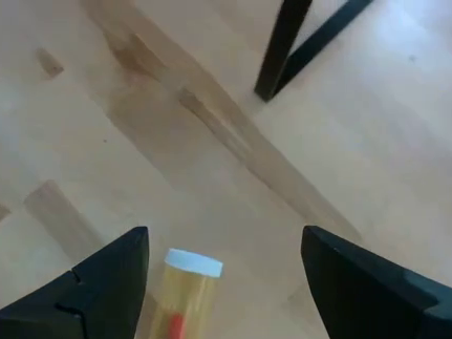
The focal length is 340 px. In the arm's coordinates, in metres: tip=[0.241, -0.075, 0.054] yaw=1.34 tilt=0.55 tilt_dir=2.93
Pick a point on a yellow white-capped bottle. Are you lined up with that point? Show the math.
Yellow white-capped bottle: pixel (187, 294)
Where the gripper would land: (224, 245)
Gap right in the image ≈ -0.018 m
Gap up in the image ≈ -0.024 m
Image right, in the arm's axes = (cos(yaw), sin(yaw)) = (cos(1.34), sin(1.34)) = (0.229, 0.973)
Image up, in the arm's axes = (-sin(yaw), cos(yaw)) = (-0.973, 0.229)
Move = gap right × image right + gap up × image up = -0.018 × (0.229, 0.973) + (-0.024) × (-0.973, 0.229) = (0.019, -0.023) m
New position = tip + move = (0.241, -0.075) + (0.019, -0.023) = (0.260, -0.098) m
Length of the move = √(0.019² + (-0.023)²) = 0.030 m
Lined up (within 0.02 m)? 0.030 ≥ 0.02, so no
